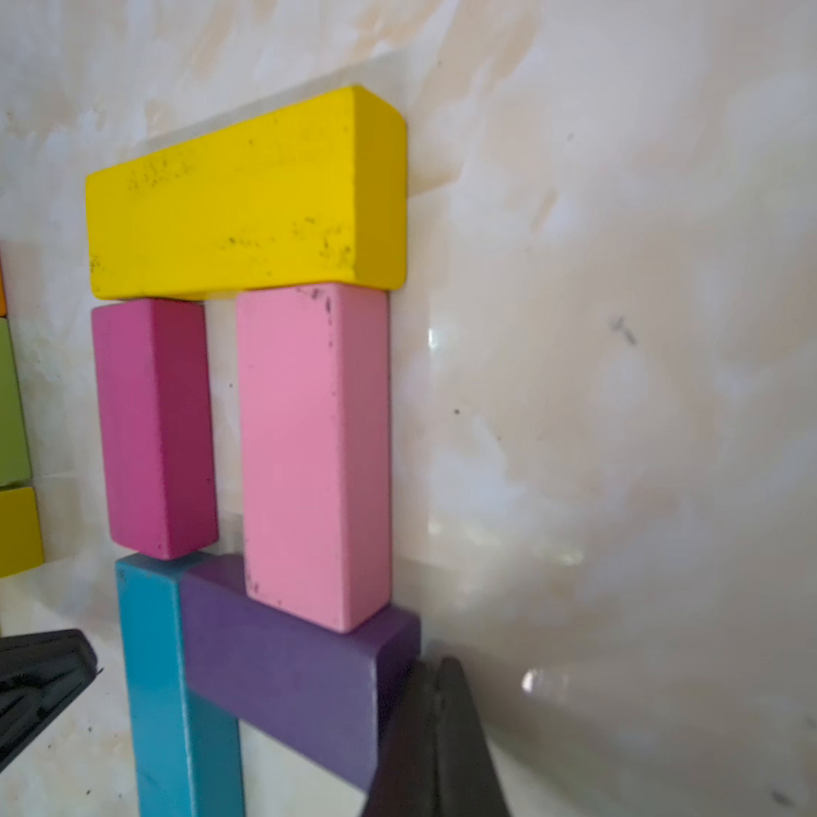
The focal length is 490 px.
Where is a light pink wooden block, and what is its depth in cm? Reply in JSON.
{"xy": [311, 333], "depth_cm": 9.0}
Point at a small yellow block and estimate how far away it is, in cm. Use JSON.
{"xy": [272, 203], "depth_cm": 9.3}
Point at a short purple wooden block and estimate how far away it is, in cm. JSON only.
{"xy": [311, 683], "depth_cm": 9.8}
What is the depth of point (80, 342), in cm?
16.5
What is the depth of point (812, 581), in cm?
6.8
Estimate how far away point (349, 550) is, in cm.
9.2
